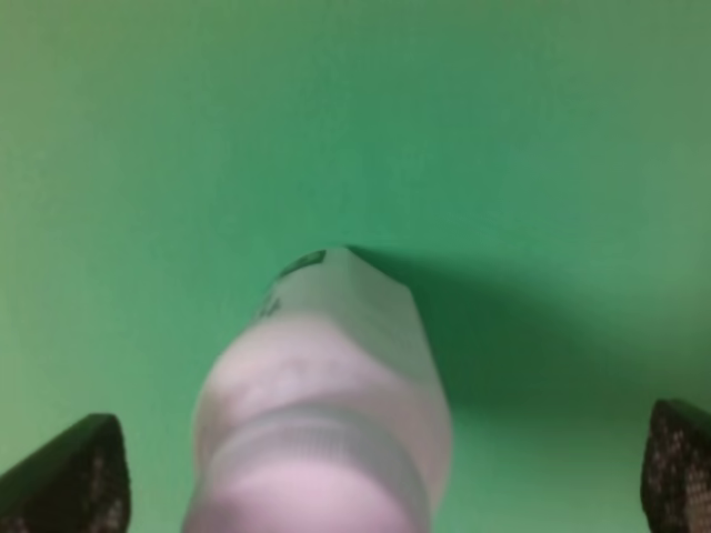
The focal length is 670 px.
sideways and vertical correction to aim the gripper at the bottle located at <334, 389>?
0.8 centimetres to the left, then 0.7 centimetres up.
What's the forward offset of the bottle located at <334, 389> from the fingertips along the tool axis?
0.6 centimetres.
